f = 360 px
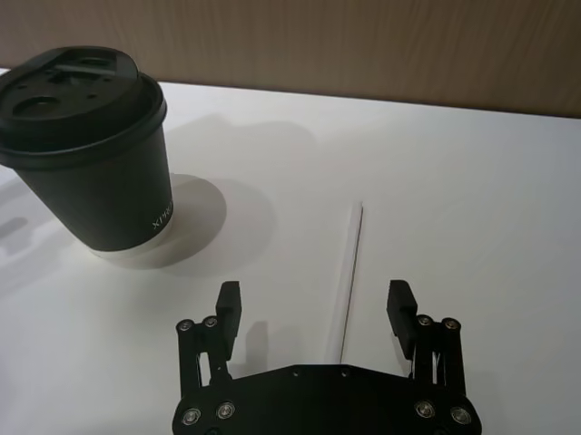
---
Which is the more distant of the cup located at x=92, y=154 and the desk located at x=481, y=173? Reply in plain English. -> The desk is further.
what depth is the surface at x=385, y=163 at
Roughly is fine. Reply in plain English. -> It's roughly 315 mm from the lens.
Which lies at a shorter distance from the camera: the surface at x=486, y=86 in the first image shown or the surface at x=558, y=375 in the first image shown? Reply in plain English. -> the surface at x=558, y=375 in the first image shown
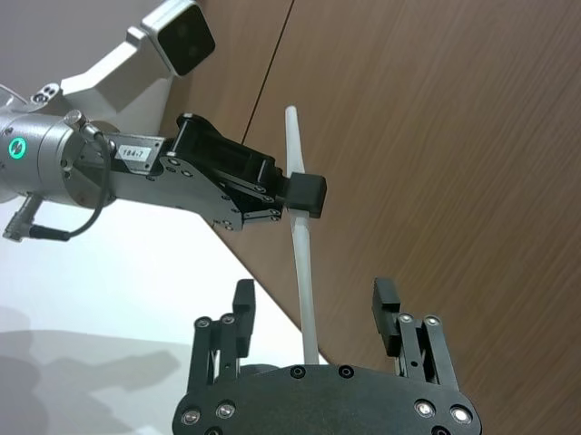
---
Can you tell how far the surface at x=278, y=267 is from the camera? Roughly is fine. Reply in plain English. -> Close to 612 mm.
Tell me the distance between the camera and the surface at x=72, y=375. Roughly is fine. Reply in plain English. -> Around 353 mm.
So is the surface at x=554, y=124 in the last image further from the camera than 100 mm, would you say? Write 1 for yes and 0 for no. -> 1
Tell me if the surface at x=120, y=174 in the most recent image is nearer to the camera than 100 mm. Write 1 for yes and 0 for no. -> 0
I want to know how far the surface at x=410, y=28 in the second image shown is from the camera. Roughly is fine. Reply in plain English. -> It's 449 mm away.
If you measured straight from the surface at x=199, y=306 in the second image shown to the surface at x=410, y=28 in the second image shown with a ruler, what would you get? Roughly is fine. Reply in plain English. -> The distance is about 473 mm.
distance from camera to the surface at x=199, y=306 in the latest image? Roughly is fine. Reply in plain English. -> Its depth is about 522 mm.
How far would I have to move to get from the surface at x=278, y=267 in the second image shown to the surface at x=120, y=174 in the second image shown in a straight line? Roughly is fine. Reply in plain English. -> Roughly 396 mm.
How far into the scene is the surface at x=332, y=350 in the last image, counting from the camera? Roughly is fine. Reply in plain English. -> Maybe 520 mm.
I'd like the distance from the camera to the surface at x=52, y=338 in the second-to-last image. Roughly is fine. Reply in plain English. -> I'd estimate 196 mm.
